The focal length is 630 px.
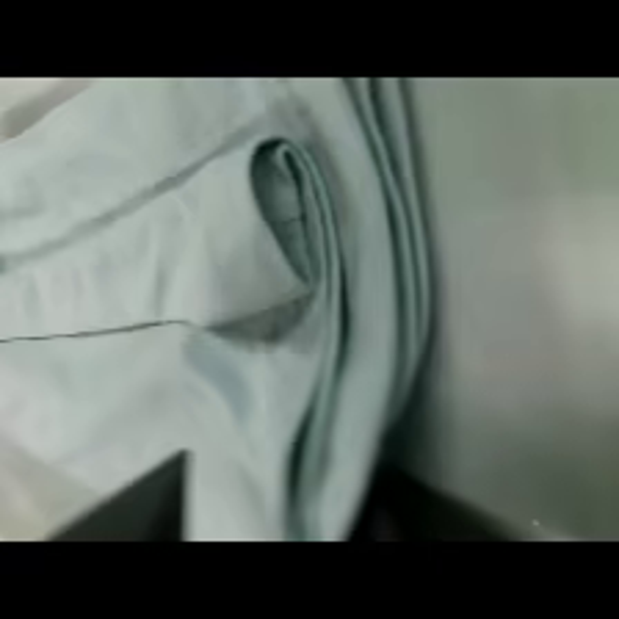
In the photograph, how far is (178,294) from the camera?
8.45 inches

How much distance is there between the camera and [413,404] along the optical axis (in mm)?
165

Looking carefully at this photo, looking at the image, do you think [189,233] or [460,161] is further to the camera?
[189,233]

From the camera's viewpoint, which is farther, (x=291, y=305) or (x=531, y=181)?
(x=291, y=305)

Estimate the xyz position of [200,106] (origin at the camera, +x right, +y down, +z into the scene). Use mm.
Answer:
(-19, -68, 180)

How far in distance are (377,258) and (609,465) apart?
0.219ft

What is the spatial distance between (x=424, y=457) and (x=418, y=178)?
7.4 cm

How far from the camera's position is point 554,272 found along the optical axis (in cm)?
12.3

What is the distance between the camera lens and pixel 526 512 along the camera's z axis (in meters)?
0.149

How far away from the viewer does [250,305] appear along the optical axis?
0.189m

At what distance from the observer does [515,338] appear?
0.136 m

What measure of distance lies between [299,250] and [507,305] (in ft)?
0.189

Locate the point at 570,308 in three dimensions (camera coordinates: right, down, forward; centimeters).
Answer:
(5.9, -0.7, 12.4)

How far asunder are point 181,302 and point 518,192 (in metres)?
0.122

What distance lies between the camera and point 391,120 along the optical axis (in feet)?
0.447

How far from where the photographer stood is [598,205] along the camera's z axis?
0.108m

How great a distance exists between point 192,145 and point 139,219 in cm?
4.2

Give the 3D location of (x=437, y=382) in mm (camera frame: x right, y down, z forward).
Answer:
(42, 10, 156)

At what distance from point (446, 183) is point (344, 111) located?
0.030 meters

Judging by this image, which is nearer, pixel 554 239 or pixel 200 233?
pixel 554 239

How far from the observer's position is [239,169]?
17.5 cm
